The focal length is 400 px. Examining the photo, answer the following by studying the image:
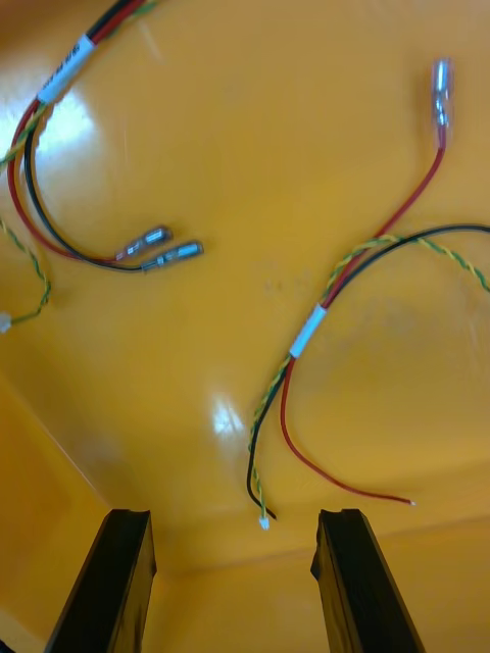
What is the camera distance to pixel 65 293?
157mm

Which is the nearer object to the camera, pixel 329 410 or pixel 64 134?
pixel 64 134

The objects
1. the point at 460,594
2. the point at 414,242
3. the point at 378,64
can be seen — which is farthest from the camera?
the point at 460,594

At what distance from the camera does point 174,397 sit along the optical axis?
178 millimetres

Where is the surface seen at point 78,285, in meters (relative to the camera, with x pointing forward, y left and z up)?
(0.155, 0.061, 0.016)

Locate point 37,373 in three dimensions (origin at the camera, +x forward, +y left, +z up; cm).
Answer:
(17.7, 8.8, -2.1)

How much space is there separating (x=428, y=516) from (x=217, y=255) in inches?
6.78

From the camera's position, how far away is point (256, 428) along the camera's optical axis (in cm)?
18.3

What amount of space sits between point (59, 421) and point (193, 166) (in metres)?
0.13

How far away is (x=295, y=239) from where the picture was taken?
141 millimetres

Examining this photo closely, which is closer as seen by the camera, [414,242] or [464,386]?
[414,242]

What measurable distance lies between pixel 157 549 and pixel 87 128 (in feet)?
0.72

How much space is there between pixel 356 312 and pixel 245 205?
58mm

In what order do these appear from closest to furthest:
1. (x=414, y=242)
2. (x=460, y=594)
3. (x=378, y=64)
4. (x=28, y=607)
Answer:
(x=378, y=64)
(x=414, y=242)
(x=28, y=607)
(x=460, y=594)

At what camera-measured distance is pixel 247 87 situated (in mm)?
120

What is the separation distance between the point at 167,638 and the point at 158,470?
95mm

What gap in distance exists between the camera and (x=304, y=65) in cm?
11.7

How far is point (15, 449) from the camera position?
0.18 metres

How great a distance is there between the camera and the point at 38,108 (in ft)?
0.41

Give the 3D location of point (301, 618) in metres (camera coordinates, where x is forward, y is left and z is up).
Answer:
(0.202, -0.033, -0.148)

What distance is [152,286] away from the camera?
0.503ft

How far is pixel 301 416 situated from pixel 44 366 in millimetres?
115
